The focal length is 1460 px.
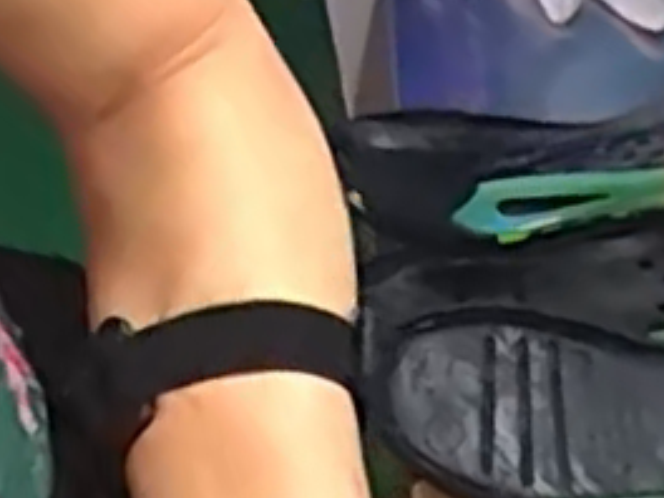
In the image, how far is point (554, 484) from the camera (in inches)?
26.56

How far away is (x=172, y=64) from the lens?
403mm

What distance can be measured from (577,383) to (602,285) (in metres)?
0.09

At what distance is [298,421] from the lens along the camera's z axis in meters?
0.36

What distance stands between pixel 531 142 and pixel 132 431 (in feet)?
1.50

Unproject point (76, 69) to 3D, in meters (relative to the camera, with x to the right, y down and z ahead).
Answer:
(-0.070, -0.050, 0.402)

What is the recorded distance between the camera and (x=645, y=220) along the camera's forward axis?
0.76 meters

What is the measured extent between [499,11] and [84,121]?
0.62 m

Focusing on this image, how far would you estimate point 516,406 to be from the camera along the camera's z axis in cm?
68.6

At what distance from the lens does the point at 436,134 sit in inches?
32.39

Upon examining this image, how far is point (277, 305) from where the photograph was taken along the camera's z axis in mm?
385

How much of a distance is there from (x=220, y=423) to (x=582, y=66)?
687 mm

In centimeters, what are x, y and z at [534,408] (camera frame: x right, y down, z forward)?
(9.5, 7.4, 68.5)

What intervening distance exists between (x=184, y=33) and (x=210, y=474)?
12.0 centimetres

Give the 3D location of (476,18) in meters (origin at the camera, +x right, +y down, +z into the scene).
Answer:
(0.101, -0.160, 1.005)

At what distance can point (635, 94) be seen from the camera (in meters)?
0.98

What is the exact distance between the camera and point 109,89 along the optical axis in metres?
0.41

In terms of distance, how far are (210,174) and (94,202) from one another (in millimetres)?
42
